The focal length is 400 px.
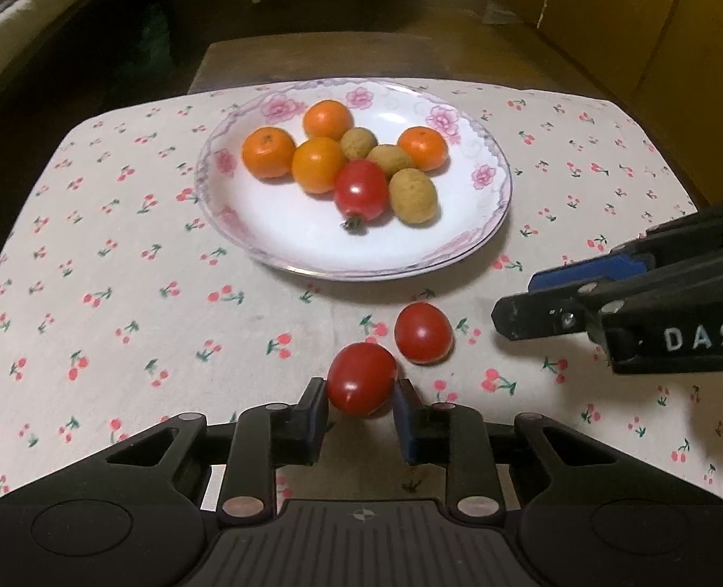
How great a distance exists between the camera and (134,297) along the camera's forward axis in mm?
199

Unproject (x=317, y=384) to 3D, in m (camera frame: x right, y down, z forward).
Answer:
(-0.016, 0.033, 0.143)

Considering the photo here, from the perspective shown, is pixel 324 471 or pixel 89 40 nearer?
pixel 324 471

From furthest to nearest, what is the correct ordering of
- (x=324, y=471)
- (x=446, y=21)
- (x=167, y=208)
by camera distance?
(x=446, y=21), (x=167, y=208), (x=324, y=471)

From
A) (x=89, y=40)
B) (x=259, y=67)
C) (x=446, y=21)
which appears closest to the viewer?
(x=259, y=67)

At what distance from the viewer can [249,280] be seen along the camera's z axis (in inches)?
8.30

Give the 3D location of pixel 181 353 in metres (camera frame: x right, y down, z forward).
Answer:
(-0.091, 0.030, 0.185)

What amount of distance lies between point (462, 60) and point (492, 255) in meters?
0.94

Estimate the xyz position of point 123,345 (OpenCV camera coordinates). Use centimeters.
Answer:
(-12.6, 2.7, 18.3)

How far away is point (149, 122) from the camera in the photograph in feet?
0.95

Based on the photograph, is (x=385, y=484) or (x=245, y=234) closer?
(x=385, y=484)

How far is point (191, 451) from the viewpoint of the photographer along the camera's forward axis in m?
0.08

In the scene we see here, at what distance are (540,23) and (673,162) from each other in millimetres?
578

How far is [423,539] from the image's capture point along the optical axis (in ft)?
0.17

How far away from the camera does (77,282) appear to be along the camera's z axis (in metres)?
0.20

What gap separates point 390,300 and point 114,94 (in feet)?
2.07

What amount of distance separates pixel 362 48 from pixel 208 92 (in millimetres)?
193

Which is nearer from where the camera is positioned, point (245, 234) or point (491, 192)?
point (245, 234)

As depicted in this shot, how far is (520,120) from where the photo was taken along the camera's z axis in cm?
31.1

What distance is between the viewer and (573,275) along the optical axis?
0.16m

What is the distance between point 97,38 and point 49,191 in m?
0.41

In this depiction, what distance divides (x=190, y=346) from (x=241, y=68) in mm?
324

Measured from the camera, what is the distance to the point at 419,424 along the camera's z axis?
0.11 meters
